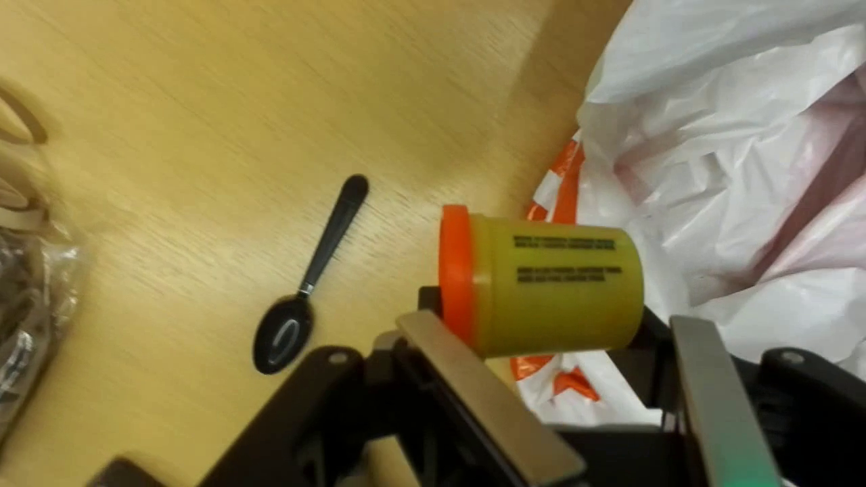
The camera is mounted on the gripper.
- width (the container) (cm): 3.7
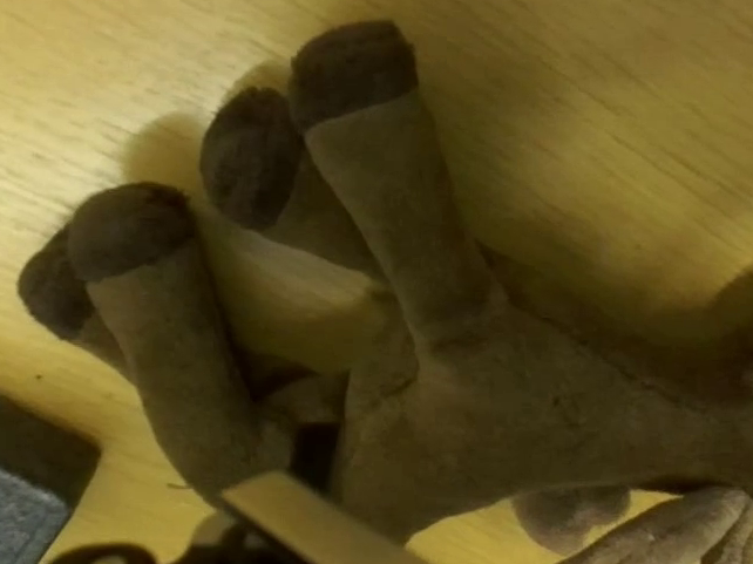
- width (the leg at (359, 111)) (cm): 2.5
